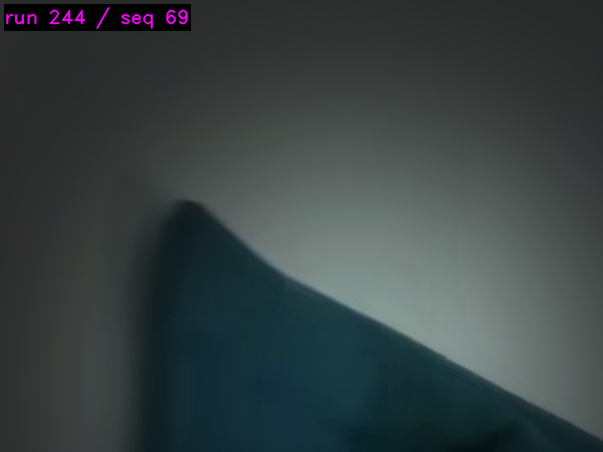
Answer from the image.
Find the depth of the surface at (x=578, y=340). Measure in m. 0.303 m.
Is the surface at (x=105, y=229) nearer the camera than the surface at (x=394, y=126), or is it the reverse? The surface at (x=105, y=229).
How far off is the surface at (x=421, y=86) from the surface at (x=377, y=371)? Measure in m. 0.074 m.
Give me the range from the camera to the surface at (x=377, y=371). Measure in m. 0.242 m.
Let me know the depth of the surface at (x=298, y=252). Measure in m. 0.238 m.
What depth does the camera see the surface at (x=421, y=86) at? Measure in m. 0.286 m.
